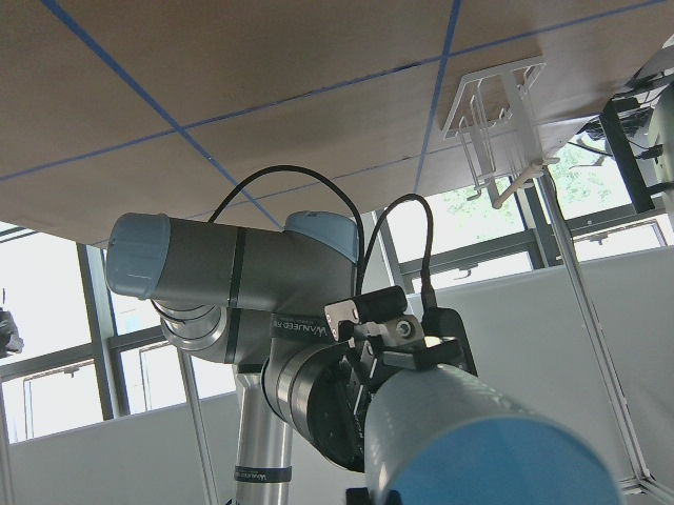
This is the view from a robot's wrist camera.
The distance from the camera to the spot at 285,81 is 656 millimetres.
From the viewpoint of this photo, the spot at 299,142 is 859 millimetres away.
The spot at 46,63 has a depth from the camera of 508 millimetres.
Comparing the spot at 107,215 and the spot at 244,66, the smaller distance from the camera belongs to the spot at 244,66.
